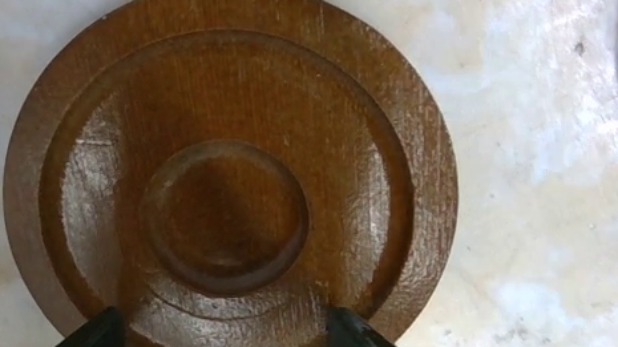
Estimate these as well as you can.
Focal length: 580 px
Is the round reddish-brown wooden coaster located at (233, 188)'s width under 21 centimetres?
yes

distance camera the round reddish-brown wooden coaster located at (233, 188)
About 14.1 centimetres.

